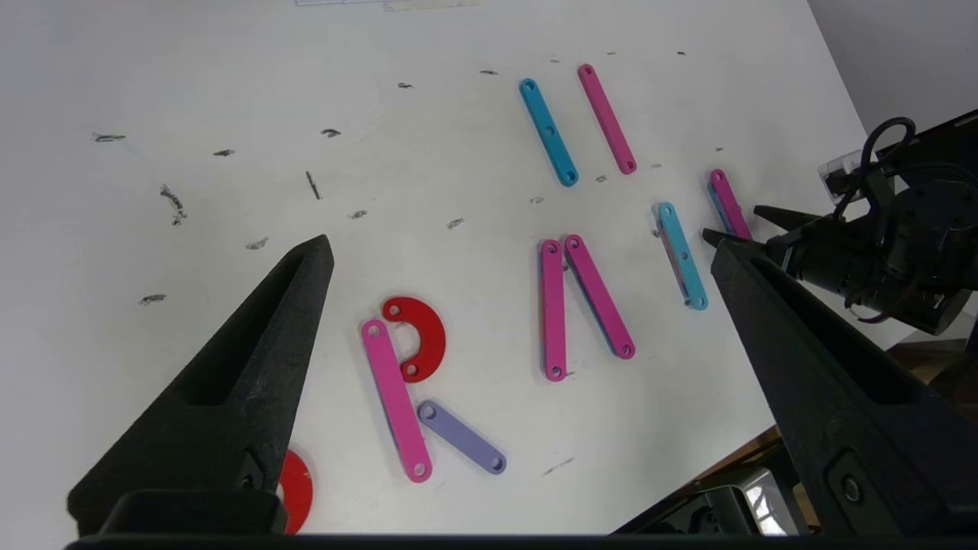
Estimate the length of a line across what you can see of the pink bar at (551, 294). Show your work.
Real size: about 13.1 cm
Edges: (550, 240), (555, 381)
Size in the image = sqrt((555 - 550)^2 + (381 - 240)^2) = 141 px
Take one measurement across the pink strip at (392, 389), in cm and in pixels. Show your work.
Real size: about 13.1 cm
Edges: (370, 321), (422, 481)
Size in the image = sqrt((422 - 370)^2 + (481 - 321)^2) = 168 px
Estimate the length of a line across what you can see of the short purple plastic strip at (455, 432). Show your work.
Real size: about 9.0 cm
Edges: (420, 405), (503, 469)
Size in the image = sqrt((503 - 420)^2 + (469 - 405)^2) = 105 px
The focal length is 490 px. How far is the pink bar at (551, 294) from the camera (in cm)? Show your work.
Distance from the camera = focal length * real size / size in the image = 490 * 13.1 / 141 = 45.5 cm
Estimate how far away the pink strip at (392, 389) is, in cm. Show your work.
Distance from the camera = focal length * real size / size in the image = 490 * 13.1 / 168 = 38.2 cm
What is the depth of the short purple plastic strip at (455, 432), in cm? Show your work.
Distance from the camera = focal length * real size / size in the image = 490 * 9.0 / 105 = 42.0 cm
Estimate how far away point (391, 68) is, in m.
0.46
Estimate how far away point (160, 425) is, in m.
0.07
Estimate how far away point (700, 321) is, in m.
0.52
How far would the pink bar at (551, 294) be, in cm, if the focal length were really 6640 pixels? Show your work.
Distance from the camera = focal length * real size / size in the image = 6640 * 13.1 / 141 = 616.9 cm
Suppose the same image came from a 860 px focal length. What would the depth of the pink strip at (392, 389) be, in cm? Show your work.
Distance from the camera = focal length * real size / size in the image = 860 * 13.1 / 168 = 67.1 cm
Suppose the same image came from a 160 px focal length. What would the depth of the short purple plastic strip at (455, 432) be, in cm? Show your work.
Distance from the camera = focal length * real size / size in the image = 160 * 9.0 / 105 = 13.7 cm
